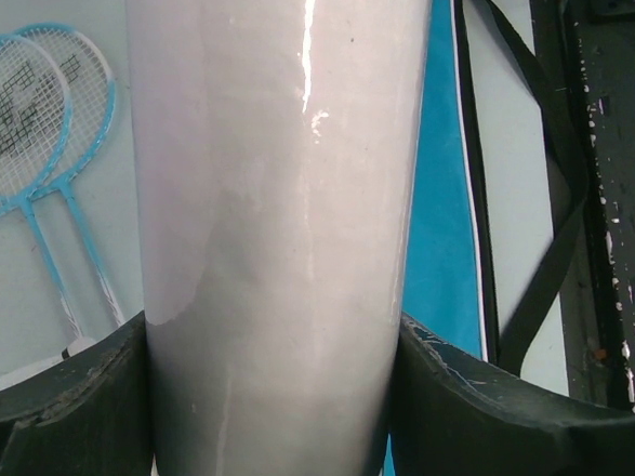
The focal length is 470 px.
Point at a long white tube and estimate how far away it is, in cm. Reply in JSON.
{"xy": [278, 80], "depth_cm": 7.7}
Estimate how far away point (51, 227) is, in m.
0.456
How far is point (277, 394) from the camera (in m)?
0.091
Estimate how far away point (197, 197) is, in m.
0.085
